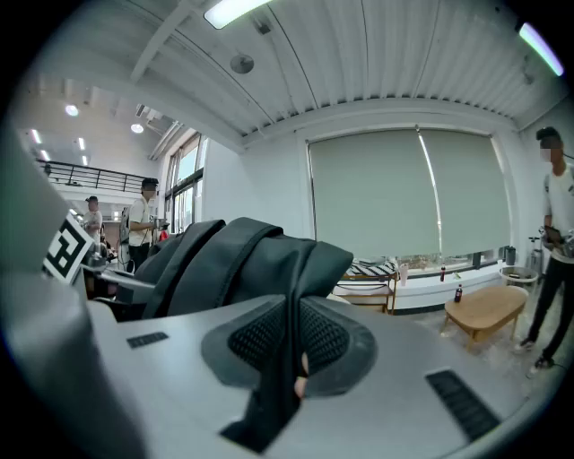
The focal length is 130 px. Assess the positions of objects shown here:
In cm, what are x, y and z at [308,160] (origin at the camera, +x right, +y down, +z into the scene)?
(27.4, -101.4, 185.0)

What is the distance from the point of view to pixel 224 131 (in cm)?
169.4

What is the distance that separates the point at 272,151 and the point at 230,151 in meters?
1.01

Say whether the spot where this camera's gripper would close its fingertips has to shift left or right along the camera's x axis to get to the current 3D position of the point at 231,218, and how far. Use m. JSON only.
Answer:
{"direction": "left", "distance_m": 1.023}

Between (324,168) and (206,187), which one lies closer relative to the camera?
(324,168)

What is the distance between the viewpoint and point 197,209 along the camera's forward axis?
3183mm

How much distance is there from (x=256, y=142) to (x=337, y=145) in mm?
1322

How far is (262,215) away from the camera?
80.63 inches

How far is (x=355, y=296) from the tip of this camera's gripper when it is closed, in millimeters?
1468

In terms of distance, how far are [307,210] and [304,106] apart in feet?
4.98

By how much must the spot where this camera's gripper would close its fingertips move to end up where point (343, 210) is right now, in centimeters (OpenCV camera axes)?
(74.4, -30.7, 164.0)

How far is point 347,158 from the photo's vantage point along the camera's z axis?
169.1 cm

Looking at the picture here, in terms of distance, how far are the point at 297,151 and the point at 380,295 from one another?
2.10 metres

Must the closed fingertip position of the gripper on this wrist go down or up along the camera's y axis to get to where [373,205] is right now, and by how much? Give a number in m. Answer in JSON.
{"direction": "up", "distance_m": 0.357}

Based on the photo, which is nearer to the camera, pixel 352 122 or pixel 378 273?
pixel 378 273

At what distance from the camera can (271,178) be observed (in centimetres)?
198.4

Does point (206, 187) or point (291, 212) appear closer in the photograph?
point (291, 212)

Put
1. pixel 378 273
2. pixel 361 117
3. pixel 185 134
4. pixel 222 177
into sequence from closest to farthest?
pixel 378 273
pixel 361 117
pixel 222 177
pixel 185 134

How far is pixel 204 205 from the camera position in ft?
8.73

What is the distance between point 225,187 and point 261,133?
1.20 metres

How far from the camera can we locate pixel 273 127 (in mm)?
1832

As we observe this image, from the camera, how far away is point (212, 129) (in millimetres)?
1502

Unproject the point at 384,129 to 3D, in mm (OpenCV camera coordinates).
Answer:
(1350, -1418, 1430)

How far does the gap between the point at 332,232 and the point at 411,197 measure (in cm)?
116.7

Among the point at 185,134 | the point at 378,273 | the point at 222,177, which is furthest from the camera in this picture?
the point at 185,134

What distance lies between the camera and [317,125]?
1.69 meters

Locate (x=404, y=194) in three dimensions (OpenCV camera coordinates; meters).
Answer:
(1.480, -0.452, 1.413)
